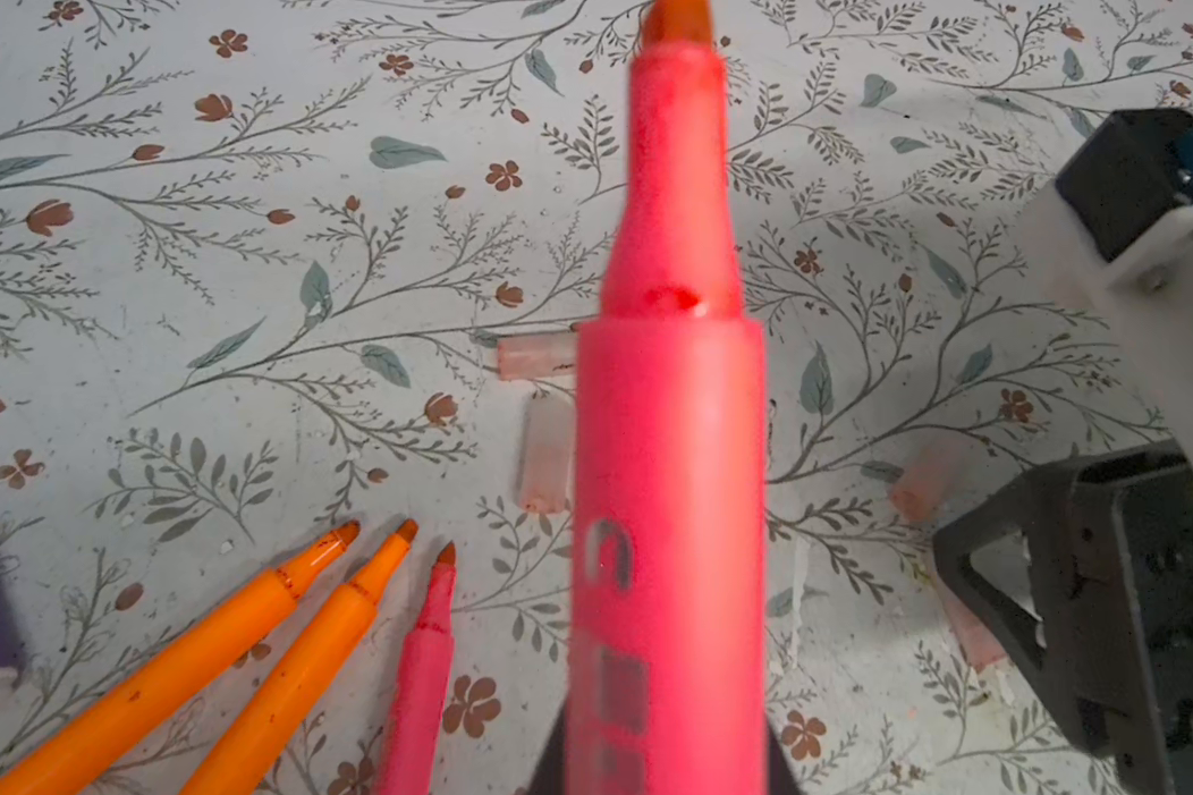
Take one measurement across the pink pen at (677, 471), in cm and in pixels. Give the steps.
Actual size ~ 1.5 cm
Edge pixels: (577, 471), (763, 472)
Size in the image = sqrt((763 - 577)**2 + (472 - 471)**2) = 186 px
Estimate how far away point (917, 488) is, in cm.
29.8
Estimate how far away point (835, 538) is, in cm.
28.1
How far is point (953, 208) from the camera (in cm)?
38.9
